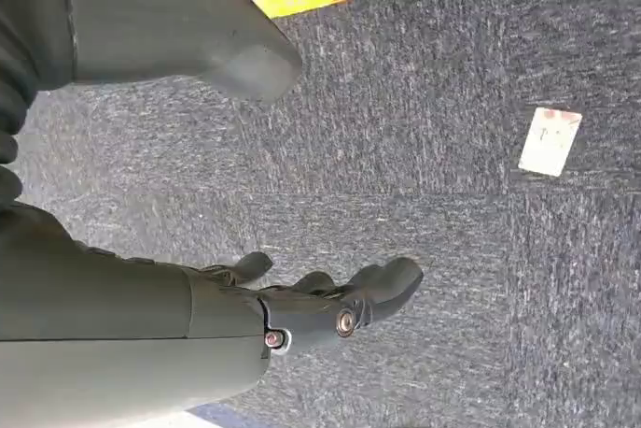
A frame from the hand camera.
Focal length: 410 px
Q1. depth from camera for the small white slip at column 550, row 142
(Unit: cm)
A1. 56.6 cm

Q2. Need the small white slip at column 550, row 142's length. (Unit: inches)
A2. 3.5 in

